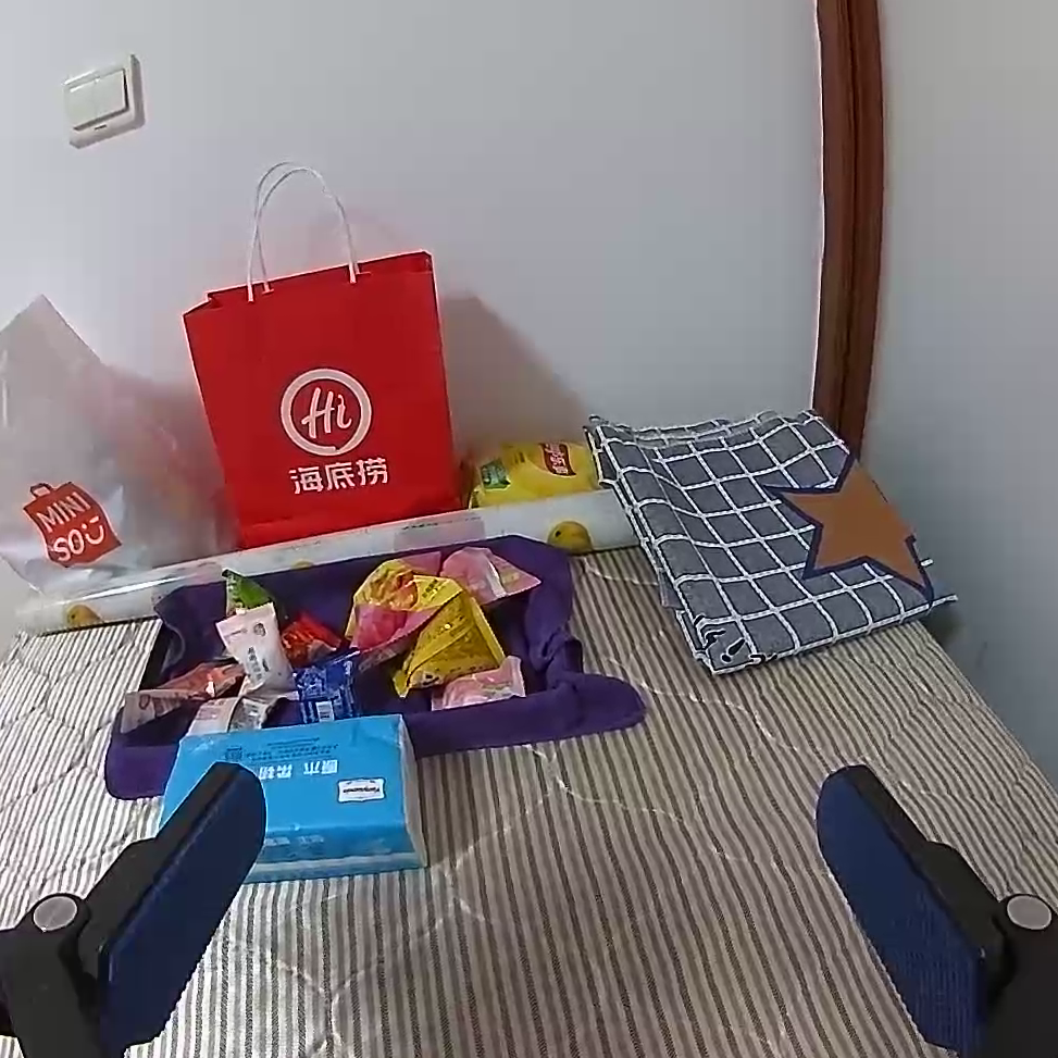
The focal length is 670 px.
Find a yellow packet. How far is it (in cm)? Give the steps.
Pixel: (458, 640)
Opposite edges: (393, 675), (489, 624)
Apparent size = sqrt((489 - 393)^2 + (675 - 624)^2) = 109 px
True size ≈ 8.1 cm
Distance = focal length * true size / apparent size = 670 * 8.1 / 109 = 49.8 cm
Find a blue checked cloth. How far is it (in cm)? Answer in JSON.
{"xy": [724, 547], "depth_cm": 57.3}
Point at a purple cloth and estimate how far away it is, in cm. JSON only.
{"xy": [567, 699], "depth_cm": 44.4}
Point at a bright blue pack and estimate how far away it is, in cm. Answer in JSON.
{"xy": [337, 783], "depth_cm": 35.6}
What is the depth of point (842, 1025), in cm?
26.9
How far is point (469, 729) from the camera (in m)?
0.441
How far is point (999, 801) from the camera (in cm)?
36.9
